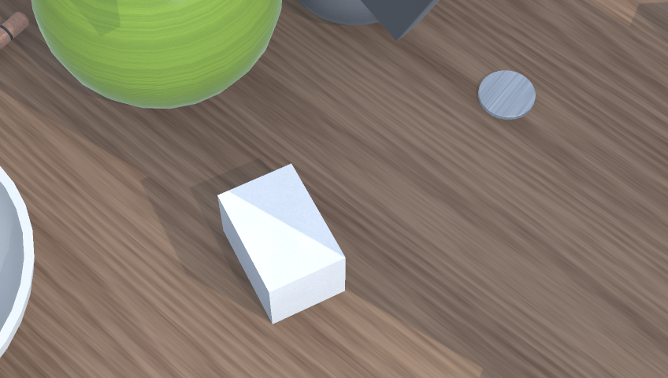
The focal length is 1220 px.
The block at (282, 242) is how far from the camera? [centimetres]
~37.9 cm

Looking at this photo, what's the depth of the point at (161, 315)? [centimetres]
~39.3 cm

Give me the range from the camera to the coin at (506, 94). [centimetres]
~43.4 cm

